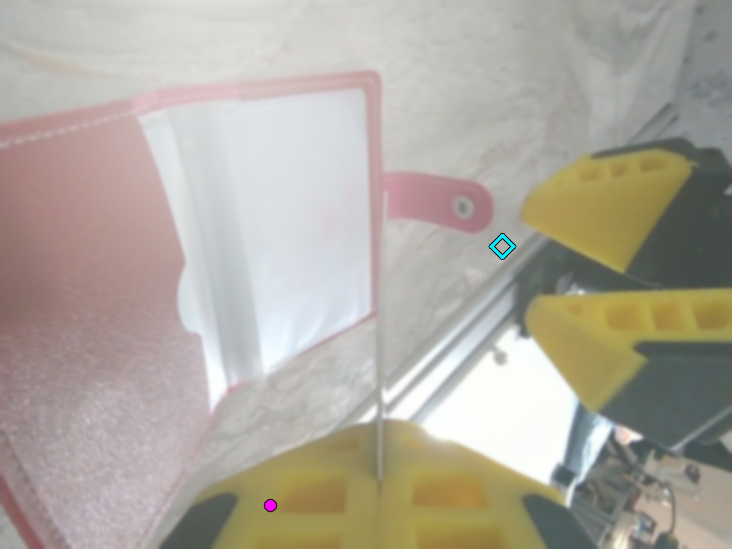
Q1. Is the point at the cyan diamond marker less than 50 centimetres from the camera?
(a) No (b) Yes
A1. (b) Yes

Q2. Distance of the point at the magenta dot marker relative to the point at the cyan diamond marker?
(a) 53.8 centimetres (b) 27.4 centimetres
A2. (b) 27.4 centimetres

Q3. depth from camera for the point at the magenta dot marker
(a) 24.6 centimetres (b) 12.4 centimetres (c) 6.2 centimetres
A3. (c) 6.2 centimetres

